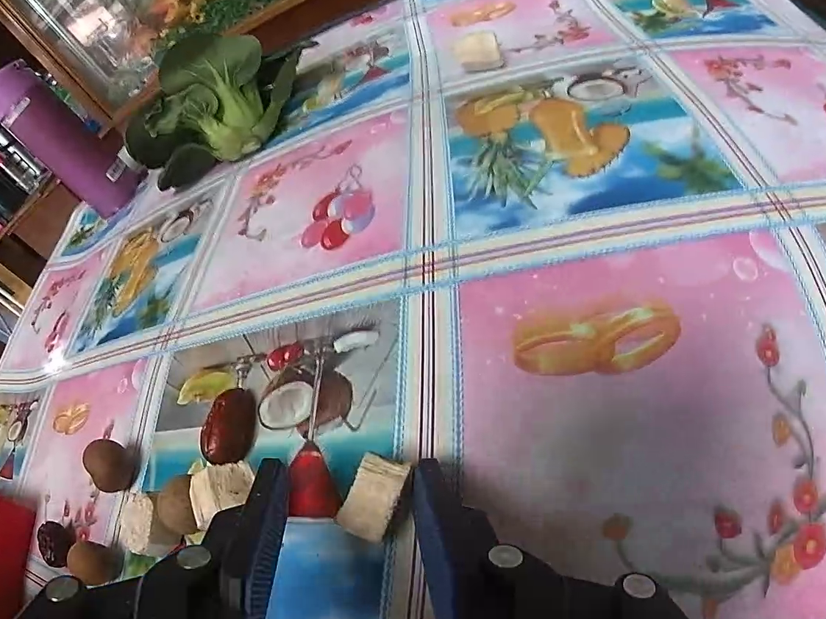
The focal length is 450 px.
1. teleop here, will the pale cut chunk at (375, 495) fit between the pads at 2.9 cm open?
Yes
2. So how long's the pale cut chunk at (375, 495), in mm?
Approximately 23 mm
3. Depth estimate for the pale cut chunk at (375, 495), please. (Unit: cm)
Approximately 11.4 cm
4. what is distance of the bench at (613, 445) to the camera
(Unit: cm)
Approximately 10.6 cm
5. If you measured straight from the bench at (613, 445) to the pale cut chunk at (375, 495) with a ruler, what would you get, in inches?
Approximately 2.6 in
